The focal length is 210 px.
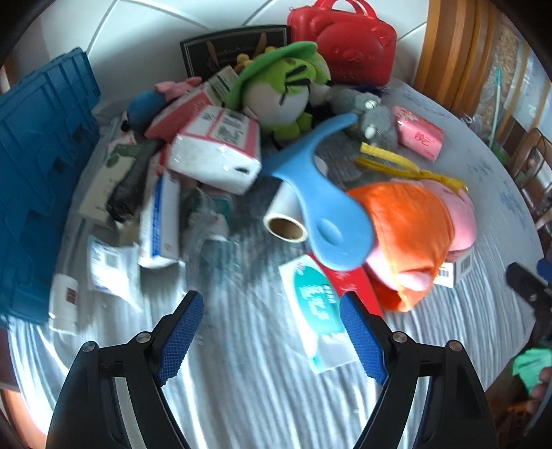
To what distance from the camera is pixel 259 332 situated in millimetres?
187

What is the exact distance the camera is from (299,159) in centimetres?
22.5

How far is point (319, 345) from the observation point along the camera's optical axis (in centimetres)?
15.9

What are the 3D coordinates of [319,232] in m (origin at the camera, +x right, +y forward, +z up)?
(0.039, 0.171, 0.003)

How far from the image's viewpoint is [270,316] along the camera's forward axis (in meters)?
0.194

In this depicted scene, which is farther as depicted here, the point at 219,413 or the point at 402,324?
the point at 402,324

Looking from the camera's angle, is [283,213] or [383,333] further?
[283,213]

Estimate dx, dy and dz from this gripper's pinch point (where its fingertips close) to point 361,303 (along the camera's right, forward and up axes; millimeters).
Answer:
(44, -35, 1)

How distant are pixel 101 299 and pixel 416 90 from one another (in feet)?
3.763

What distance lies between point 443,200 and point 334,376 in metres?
0.209

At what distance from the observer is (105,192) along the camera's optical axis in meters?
0.238

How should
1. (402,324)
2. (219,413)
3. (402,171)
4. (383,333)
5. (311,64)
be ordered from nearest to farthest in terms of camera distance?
(383,333) < (219,413) < (402,324) < (311,64) < (402,171)

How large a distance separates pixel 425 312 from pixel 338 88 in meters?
0.550

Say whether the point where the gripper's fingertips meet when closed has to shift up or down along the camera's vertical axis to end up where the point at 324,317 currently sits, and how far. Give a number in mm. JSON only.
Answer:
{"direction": "down", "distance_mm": 33}

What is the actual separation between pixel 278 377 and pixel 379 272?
0.130m

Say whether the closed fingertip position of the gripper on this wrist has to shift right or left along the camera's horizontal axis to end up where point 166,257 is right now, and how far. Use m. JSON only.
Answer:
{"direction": "left", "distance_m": 0.093}

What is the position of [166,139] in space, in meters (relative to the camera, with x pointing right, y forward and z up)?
(-0.159, 0.268, 0.146)

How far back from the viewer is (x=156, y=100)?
33.1 cm

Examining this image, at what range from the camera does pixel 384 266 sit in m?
0.154

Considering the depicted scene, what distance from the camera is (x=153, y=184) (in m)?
0.199

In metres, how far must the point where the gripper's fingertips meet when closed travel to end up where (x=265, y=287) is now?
0.080

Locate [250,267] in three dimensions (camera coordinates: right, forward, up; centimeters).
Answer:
(-2.3, 22.0, -3.2)

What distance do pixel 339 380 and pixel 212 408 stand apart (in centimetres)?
12.4

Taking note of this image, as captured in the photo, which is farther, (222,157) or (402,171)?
(402,171)

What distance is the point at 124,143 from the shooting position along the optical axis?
300mm

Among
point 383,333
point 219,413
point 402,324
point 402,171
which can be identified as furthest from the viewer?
point 402,171

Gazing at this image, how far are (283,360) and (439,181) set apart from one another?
0.979 feet
